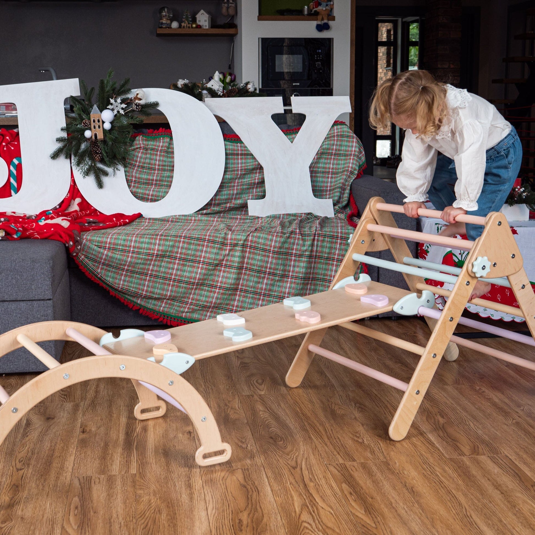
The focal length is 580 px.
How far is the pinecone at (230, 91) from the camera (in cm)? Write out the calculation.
Endpoints: (222, 92), (238, 91)
Actual size ≈ 8.7 cm
Size in the image = √((238 - 222)² + (92 - 91)²) = 16 px
Depth = focal length × actual size / size in the image = 580 × 8.7 / 16 = 315.4 cm
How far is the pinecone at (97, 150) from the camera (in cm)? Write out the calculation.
Endpoints: (94, 139), (98, 161)
Actual size ≈ 10.3 cm
Size in the image = √((98 - 94)² + (161 - 139)²) = 22 px
Depth = focal length × actual size / size in the image = 580 × 10.3 / 22 = 271.5 cm
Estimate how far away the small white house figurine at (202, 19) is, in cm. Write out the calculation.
Endpoints: (203, 9), (203, 28)
Actual size ≈ 16.9 cm
Size in the image = 28 - 9 = 19 px
Depth = focal length × actual size / size in the image = 580 × 16.9 / 19 = 515.9 cm
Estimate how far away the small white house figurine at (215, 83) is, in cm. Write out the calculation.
Endpoints: (218, 71), (207, 87)
Actual size ≈ 10.7 cm
Size in the image = √((218 - 207)² + (87 - 71)²) = 19 px
Depth = focal length × actual size / size in the image = 580 × 10.7 / 19 = 326.6 cm
